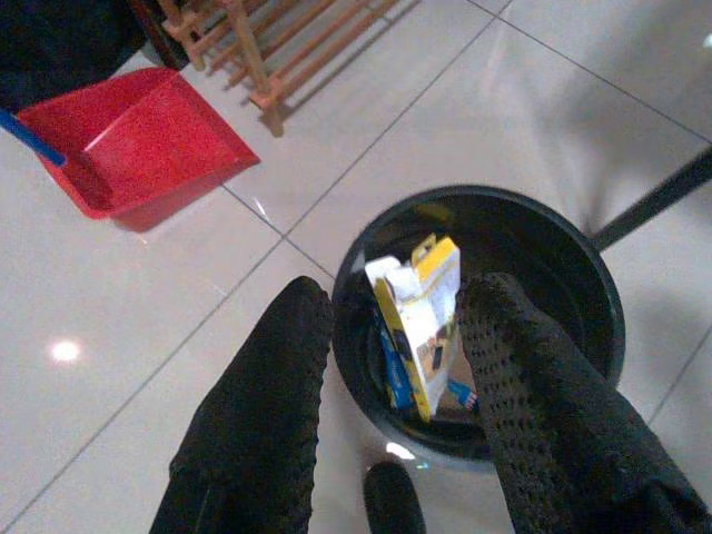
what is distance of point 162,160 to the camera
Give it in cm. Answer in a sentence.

Looking through the camera, point 162,160 is about 77.2 centimeters away.

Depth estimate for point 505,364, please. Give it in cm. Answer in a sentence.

Point 505,364 sits 7.8 centimeters from the camera.

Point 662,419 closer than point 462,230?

No.

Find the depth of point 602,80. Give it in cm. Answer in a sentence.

Point 602,80 has a depth from the camera of 79.5 centimeters.

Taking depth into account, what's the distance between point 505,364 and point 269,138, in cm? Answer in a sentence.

From point 505,364 to point 269,138 it is 77.3 centimeters.

